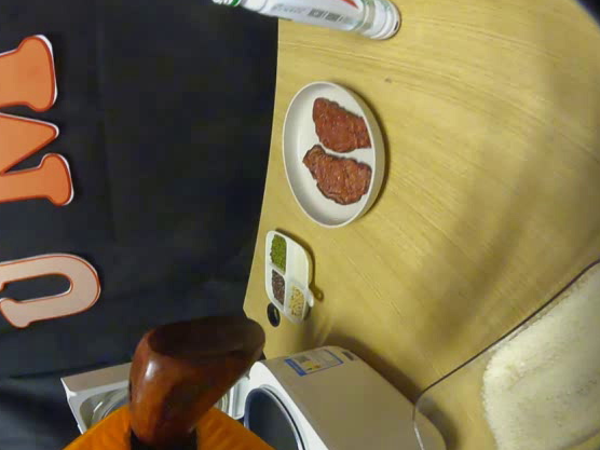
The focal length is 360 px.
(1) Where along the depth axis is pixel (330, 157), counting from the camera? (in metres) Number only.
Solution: 0.490
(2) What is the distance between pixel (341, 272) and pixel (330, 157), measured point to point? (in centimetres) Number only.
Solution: 19.6
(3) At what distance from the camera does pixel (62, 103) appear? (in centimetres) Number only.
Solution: 46.9
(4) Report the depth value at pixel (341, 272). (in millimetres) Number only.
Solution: 542
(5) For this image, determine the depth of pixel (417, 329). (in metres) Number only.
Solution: 0.394
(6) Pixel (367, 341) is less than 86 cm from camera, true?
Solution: Yes
